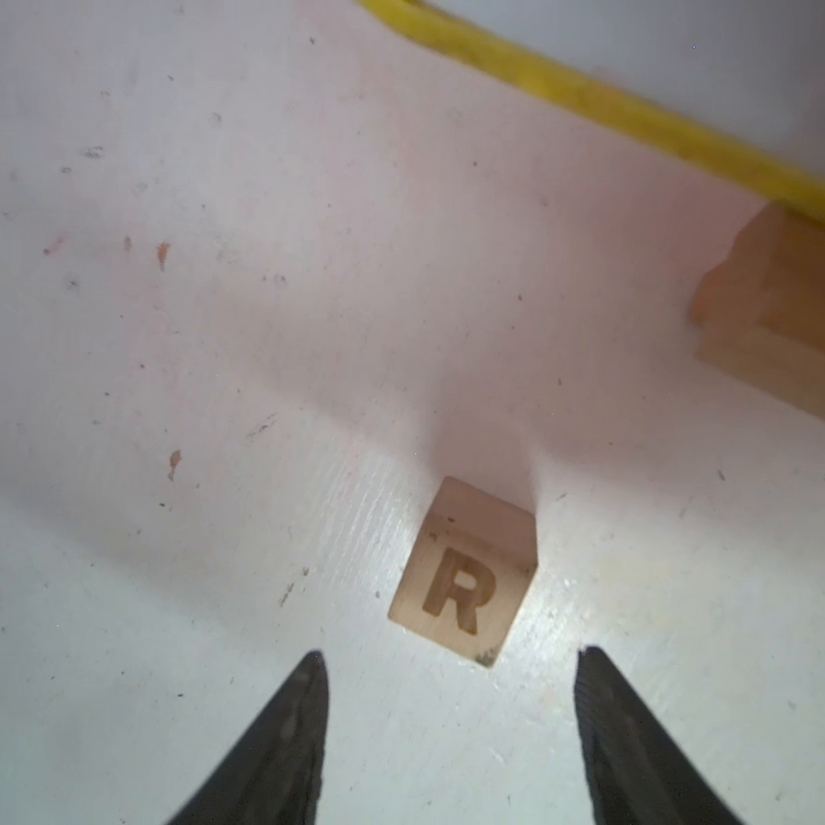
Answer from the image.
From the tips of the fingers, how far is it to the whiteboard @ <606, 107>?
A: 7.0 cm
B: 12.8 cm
B
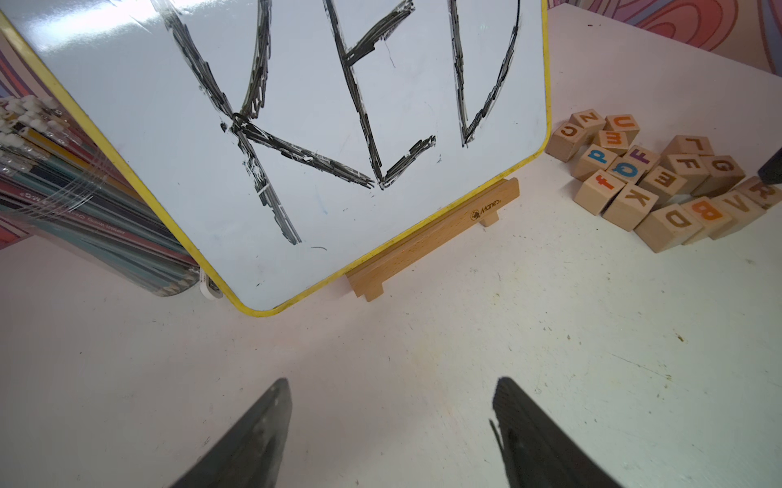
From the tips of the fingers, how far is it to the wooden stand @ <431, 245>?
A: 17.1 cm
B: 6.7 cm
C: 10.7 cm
A
